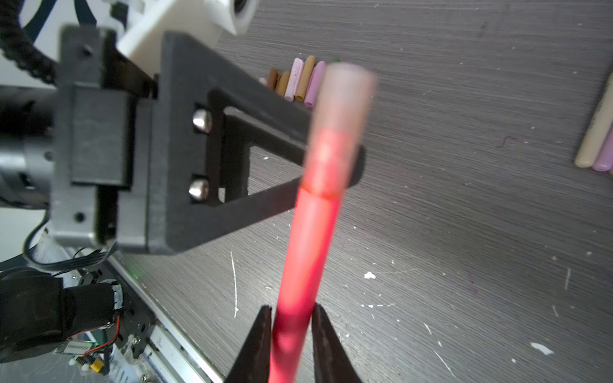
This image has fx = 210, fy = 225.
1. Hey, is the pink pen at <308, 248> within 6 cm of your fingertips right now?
Yes
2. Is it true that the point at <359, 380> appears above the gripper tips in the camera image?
No.
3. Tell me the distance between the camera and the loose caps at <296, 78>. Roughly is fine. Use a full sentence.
In this image, the depth of the loose caps at <296, 78> is roughly 30 cm.
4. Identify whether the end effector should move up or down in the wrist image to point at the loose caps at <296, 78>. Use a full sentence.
In my own camera frame, to point at the loose caps at <296, 78> I have to go up.
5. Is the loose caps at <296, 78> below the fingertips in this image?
No.
